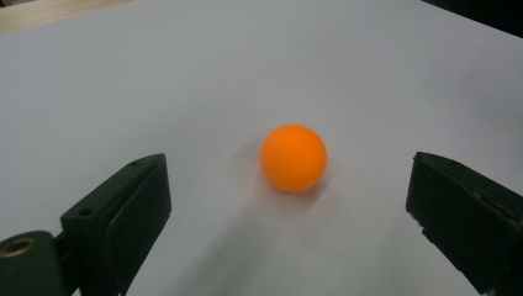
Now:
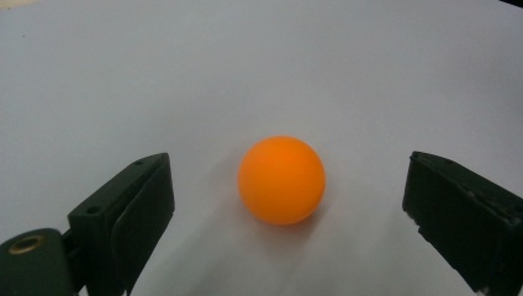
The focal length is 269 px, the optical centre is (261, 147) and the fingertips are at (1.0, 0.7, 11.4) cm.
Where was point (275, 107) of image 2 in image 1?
[285, 106]
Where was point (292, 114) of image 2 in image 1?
[299, 111]
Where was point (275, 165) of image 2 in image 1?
[289, 145]
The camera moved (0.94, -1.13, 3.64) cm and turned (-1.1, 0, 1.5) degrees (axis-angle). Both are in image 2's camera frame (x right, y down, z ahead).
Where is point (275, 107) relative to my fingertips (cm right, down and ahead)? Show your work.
Same point in image 1: (285, 106)
Lens distortion: small
With the camera's turn undone = (285, 106) rotated by (1.1, 0, -1.5) degrees = (284, 100)
Shift in x = 284 - 275 = 9 px, too small to triangulate
Depth ≈ 18.0 cm
Right of the camera = (x - centre x) × depth / focal length = (275 - 261) × 18.0 / 269 = 0.9 cm
Down from the camera = (y - centre y) × depth / focal length = (107 - 147) × 18.0 / 269 = -2.7 cm
Offset = (right, down, depth) - fingertips = (0.9, -2.7, 18.0) - (1.0, 0.7, 11.4) = (-0.1, -3.4, 6.6) cm
Would closing now pinch that exact spot? no
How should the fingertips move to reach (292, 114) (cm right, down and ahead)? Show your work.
Same point in image 1: (299, 111)
Lens distortion: small
With the camera's turn undone = (299, 111) rotated by (1.1, 0, -1.5) degrees = (298, 105)
Shift in y = 105 - 114 = -9 px, too small to triangulate
Depth ≈ 17.8 cm
Right of the camera = (x - centre x) × depth / focal length = (292 - 261) × 17.8 / 269 = 2.1 cm
Down from the camera = (y - centre y) × depth / focal length = (114 - 147) × 17.8 / 269 = -2.2 cm
Offset = (right, down, depth) - fingertips = (2.1, -2.2, 17.8) - (1.0, 0.7, 11.4) = (1.1, -2.9, 6.4) cm
Would closing now pinch that exact spot? no
